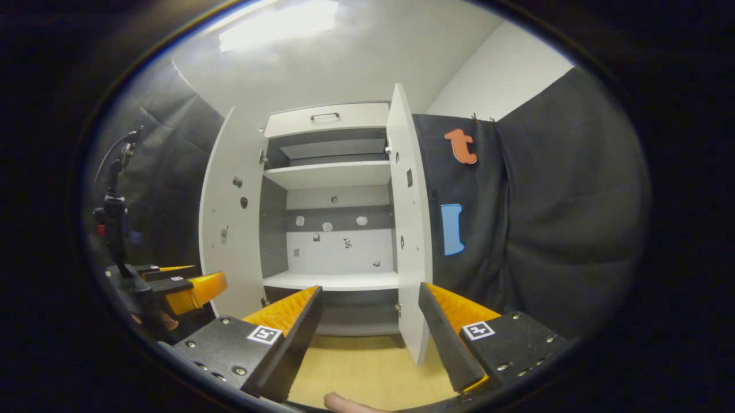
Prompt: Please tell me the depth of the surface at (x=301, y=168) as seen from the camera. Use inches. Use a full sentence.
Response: The surface at (x=301, y=168) is at a depth of 9.5 in.

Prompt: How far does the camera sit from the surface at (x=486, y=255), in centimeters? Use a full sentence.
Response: Along the camera's viewing axis, the surface at (x=486, y=255) is 35.1 cm out.

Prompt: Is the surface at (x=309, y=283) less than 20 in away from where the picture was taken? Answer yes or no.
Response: yes

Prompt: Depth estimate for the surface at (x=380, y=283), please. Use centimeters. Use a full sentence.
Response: Measured from the camera, the surface at (x=380, y=283) is 23.4 cm away.

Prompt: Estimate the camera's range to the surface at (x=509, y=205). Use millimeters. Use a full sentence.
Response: The depth of the surface at (x=509, y=205) is 344 mm.

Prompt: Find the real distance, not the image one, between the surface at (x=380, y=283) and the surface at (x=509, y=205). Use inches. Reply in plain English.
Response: Straight-line distance, the surface at (x=380, y=283) to the surface at (x=509, y=205): 14.2 in.

